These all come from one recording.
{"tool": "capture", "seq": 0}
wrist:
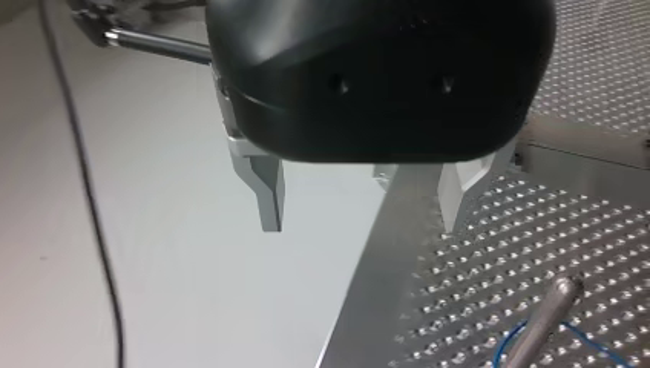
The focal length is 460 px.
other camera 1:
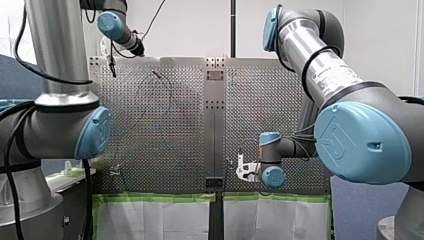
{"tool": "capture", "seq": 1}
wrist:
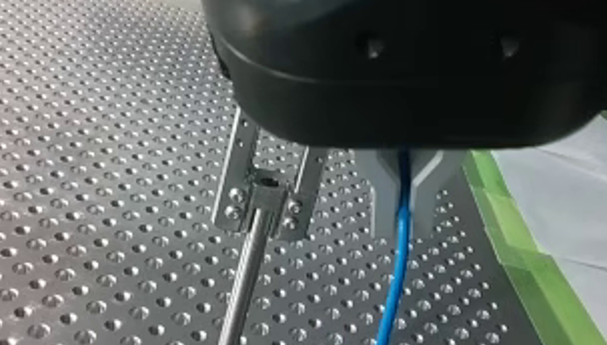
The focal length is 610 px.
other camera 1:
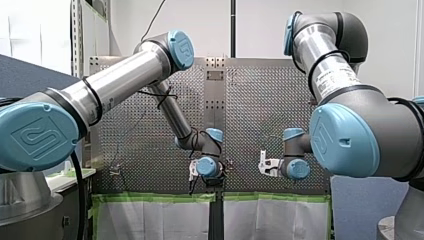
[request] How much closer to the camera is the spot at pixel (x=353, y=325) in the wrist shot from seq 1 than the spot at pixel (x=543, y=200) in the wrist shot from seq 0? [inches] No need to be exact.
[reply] 5 inches.
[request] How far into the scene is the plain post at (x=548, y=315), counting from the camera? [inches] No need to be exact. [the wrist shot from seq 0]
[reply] 8 inches.
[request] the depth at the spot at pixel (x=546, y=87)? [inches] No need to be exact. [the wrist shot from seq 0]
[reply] 24 inches.
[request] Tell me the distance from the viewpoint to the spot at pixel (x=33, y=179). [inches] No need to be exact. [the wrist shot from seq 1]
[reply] 15 inches.
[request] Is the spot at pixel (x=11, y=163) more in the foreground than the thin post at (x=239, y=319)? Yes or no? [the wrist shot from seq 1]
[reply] No.
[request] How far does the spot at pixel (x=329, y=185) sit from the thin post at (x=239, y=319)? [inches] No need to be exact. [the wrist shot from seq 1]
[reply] 10 inches.
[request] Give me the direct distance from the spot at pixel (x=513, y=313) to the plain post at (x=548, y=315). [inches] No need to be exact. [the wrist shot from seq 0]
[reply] 7 inches.
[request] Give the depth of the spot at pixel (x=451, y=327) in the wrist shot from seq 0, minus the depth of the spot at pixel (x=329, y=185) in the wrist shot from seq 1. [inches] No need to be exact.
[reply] -4 inches.
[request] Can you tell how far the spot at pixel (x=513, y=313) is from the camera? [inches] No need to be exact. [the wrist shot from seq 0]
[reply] 14 inches.
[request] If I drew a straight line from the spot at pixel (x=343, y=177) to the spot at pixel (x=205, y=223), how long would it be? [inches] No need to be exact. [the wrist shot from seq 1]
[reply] 5 inches.
